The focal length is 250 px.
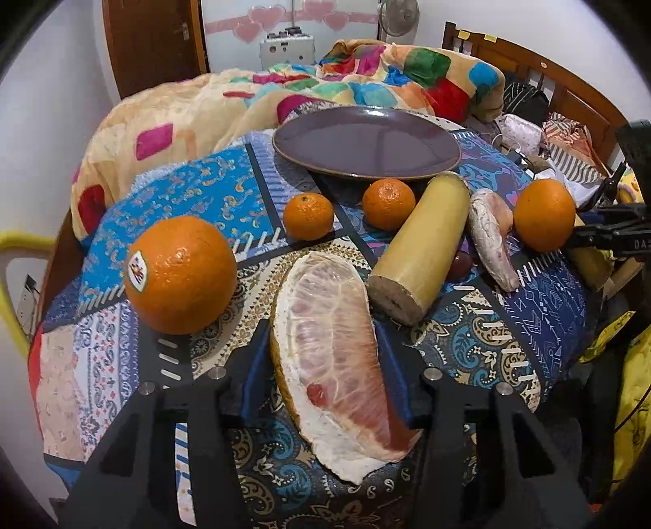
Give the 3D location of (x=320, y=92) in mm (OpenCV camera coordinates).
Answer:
(-13, -395, 488)

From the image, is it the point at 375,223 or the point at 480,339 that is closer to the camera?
the point at 480,339

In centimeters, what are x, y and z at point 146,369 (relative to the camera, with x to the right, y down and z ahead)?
(-10.6, 6.3, 10.9)

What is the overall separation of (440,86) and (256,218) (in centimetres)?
67.6

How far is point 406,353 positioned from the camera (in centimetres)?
8.8

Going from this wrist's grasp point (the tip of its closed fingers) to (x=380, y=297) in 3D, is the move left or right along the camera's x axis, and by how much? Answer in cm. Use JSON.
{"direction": "right", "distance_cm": 2.7}

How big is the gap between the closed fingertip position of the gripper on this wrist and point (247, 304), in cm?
4.7

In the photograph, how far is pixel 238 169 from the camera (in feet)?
0.761

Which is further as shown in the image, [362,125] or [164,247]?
[362,125]

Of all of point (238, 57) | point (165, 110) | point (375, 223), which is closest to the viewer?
point (375, 223)

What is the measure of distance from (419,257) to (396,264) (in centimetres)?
1.2

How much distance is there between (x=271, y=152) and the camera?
0.248 m

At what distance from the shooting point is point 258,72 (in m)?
0.748

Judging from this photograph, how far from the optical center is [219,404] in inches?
2.43

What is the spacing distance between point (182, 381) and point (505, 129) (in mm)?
1114

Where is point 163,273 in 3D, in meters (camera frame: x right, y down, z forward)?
(-0.072, 0.005, 0.094)

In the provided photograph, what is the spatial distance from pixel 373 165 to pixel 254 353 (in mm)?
185

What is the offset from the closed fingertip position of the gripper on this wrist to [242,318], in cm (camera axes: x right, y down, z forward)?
(-4.7, -0.3, 0.3)

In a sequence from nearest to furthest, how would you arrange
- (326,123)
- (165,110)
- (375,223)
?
(375,223), (326,123), (165,110)

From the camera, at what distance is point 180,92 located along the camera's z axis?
1.754 feet

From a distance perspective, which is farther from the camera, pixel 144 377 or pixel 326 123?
pixel 326 123

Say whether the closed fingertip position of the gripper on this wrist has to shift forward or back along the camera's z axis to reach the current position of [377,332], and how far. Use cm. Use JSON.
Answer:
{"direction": "back", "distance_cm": 2.5}

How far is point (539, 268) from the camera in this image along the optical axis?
14.4 centimetres

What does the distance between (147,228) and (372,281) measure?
20.1 centimetres

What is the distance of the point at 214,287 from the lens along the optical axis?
0.365 feet

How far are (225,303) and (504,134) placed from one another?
106.8 centimetres

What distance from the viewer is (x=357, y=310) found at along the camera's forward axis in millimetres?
115
